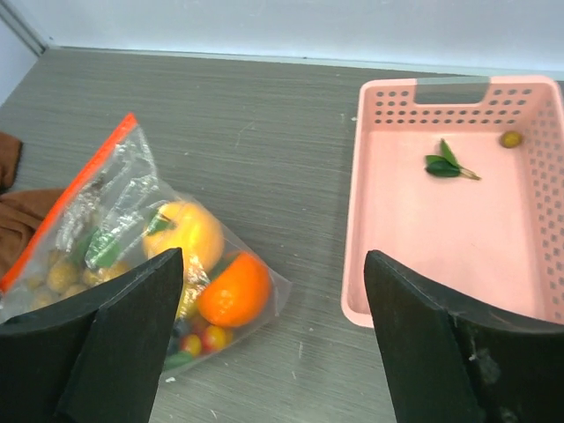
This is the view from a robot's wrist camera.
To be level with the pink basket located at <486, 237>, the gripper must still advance 15 centimetres.
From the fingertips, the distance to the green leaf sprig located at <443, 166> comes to 36 centimetres.
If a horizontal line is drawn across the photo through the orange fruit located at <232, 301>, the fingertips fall above it.
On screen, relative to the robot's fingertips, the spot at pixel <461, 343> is lower.
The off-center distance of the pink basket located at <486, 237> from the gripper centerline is 24 centimetres right.
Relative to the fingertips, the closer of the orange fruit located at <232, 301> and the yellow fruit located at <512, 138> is the orange fruit.
